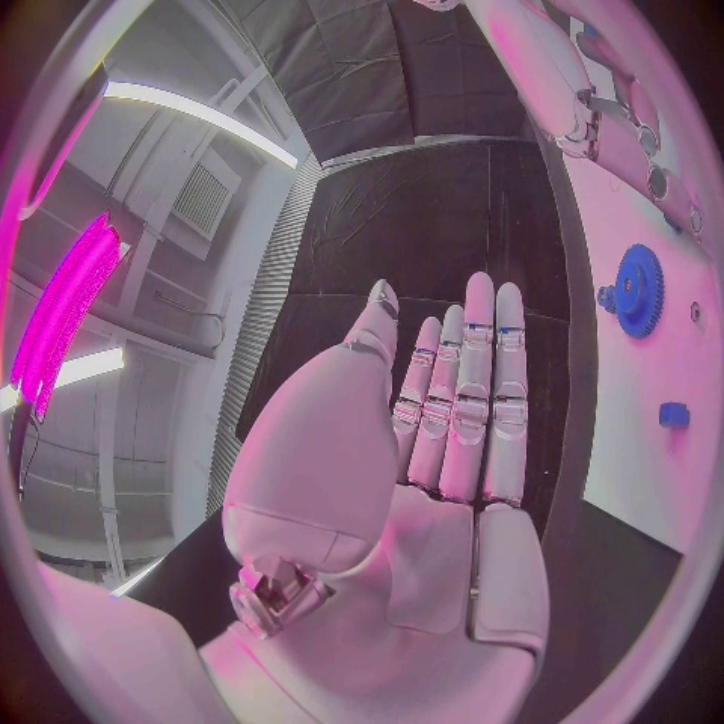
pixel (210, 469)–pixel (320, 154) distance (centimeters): 199
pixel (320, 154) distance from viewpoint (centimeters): 107
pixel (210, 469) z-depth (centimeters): 123
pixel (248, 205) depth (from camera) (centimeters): 161
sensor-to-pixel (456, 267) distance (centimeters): 68
